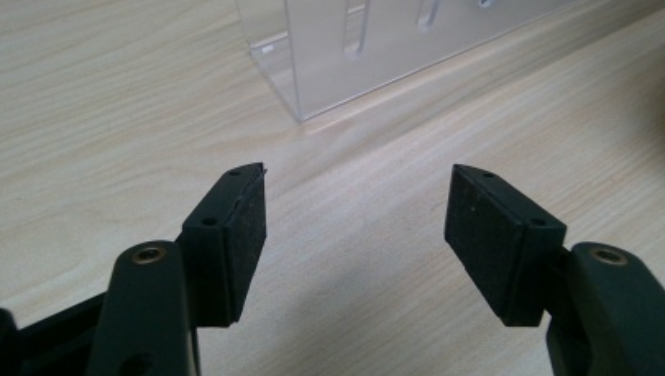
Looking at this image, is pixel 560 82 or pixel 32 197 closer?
pixel 32 197

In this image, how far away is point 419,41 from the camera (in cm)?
17.0

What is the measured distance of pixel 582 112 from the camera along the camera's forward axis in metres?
0.17

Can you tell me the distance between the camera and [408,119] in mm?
174

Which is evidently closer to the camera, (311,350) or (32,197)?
(311,350)

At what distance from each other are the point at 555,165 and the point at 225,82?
165 mm

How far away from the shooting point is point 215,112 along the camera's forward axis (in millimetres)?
177

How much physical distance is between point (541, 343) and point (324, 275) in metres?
0.08

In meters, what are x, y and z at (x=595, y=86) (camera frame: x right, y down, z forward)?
(0.138, -0.053, 0.185)

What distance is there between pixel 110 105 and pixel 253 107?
7.3 cm

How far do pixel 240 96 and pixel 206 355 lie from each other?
0.399ft

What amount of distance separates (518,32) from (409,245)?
6.08 inches

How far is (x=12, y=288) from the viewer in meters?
0.13

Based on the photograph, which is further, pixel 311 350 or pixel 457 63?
pixel 457 63

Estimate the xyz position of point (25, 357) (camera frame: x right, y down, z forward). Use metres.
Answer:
(-0.050, 0.027, 0.057)

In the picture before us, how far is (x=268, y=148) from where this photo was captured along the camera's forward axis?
16.5 cm

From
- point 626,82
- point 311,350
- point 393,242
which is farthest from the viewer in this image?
point 626,82

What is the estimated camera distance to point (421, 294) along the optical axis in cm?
12.9

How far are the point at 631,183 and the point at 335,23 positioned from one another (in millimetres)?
144

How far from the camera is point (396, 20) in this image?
15.2cm

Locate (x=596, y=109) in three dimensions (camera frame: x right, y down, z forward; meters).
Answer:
(0.132, -0.039, 0.176)

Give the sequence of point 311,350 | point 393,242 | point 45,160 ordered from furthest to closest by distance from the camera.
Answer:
point 45,160
point 393,242
point 311,350

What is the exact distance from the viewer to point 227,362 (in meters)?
0.12
